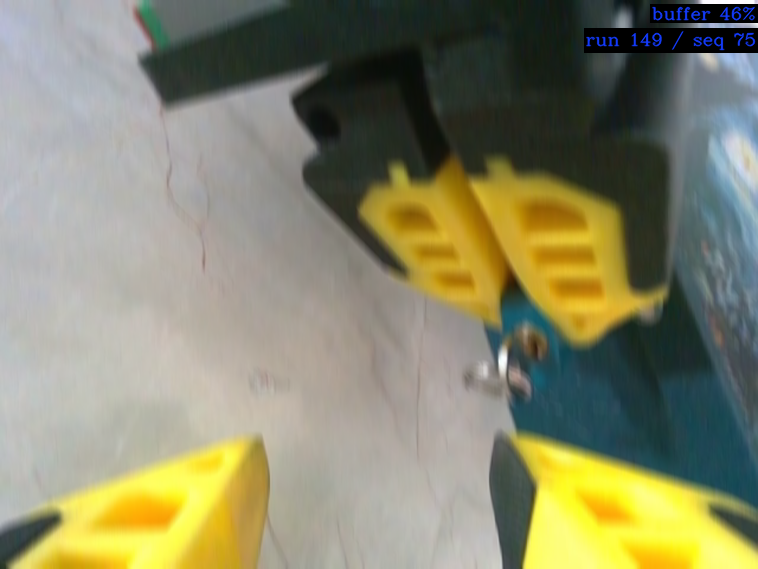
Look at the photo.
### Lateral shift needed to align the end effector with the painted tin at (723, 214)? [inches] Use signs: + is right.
+3.8

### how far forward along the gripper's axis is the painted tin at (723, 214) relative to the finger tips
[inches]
2.3

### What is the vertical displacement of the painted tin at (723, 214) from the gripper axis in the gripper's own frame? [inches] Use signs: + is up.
+1.3

